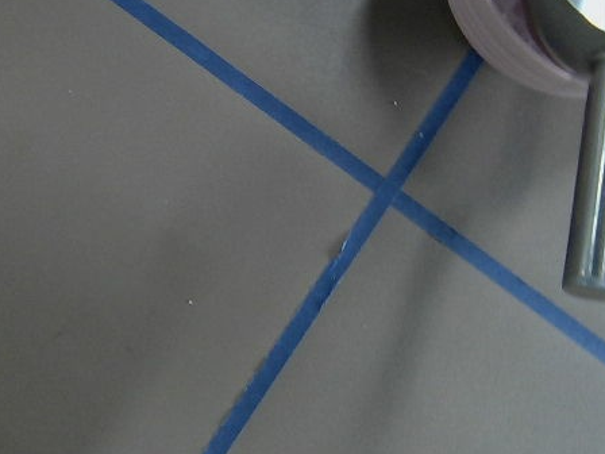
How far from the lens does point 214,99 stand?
12.40 inches

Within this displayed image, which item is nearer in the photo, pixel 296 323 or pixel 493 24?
pixel 493 24

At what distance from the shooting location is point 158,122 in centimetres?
30.9

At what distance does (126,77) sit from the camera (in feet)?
1.005

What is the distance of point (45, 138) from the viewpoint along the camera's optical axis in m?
0.298

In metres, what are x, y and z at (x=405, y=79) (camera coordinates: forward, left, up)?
(0.335, -0.055, 0.080)

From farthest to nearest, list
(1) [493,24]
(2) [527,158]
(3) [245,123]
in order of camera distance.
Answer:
(2) [527,158], (3) [245,123], (1) [493,24]

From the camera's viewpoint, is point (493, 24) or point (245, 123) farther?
point (245, 123)

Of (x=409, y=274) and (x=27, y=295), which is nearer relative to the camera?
(x=27, y=295)

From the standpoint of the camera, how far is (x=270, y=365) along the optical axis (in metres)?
0.317

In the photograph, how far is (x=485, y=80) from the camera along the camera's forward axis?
344mm

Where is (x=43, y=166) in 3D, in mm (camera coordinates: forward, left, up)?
(298, 126, 29)

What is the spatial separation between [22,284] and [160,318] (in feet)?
0.221

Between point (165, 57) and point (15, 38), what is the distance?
0.239 ft

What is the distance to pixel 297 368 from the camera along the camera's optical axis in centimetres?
32.0

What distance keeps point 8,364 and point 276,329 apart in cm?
12.9

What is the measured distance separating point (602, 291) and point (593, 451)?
160mm

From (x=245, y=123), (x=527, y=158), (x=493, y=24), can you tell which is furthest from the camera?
(x=527, y=158)

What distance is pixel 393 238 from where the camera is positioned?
13.06 inches

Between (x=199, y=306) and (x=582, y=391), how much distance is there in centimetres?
21.5

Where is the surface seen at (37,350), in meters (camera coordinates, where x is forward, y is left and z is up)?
(0.294, 0.127, -0.059)

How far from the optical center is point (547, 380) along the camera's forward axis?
0.347 m

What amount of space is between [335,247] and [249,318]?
0.188 feet
